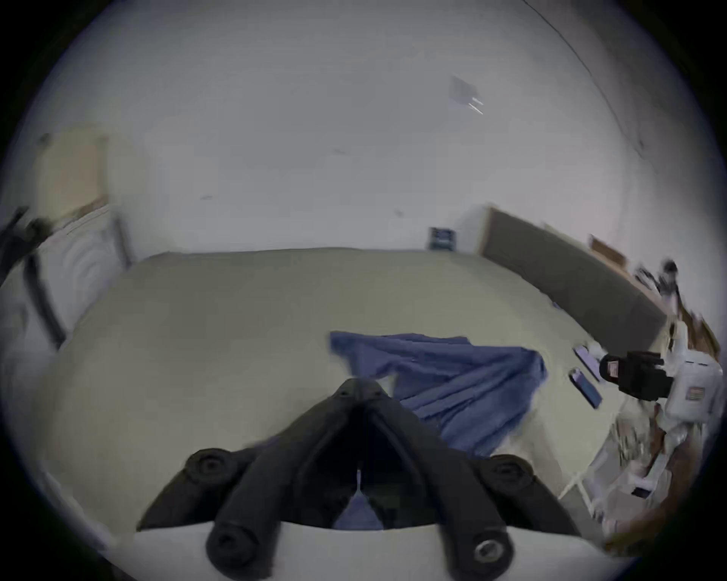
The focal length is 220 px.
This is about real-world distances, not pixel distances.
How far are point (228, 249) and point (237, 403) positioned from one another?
0.869 m

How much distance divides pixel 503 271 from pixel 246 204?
4.404 ft

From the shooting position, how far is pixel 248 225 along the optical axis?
2.957 ft

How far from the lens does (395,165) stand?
3.065 feet

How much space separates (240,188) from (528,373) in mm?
1244

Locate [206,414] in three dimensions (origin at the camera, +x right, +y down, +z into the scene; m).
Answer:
(-0.282, 0.220, 0.274)

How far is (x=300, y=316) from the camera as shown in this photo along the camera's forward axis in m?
0.556

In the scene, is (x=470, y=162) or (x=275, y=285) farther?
(x=470, y=162)

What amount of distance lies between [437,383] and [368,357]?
6.20 inches

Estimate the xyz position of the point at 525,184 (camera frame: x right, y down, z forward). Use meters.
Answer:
(1.148, -0.763, 1.114)

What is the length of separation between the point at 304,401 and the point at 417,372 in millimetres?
236

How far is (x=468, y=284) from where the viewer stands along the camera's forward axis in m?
0.840

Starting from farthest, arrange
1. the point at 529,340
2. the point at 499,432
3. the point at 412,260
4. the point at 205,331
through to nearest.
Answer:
the point at 412,260
the point at 529,340
the point at 205,331
the point at 499,432

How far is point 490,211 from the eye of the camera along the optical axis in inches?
45.05

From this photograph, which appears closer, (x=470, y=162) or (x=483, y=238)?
(x=470, y=162)

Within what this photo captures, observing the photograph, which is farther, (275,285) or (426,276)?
(426,276)

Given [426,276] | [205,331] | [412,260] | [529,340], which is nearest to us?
[205,331]

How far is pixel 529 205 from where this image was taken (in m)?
1.214

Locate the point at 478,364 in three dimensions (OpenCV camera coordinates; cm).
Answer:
(27.1, 17.3, 44.6)

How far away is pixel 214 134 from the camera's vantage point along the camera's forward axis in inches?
24.91

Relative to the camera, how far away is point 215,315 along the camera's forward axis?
0.501m

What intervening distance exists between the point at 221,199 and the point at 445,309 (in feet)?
3.489

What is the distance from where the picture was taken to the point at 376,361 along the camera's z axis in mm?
443
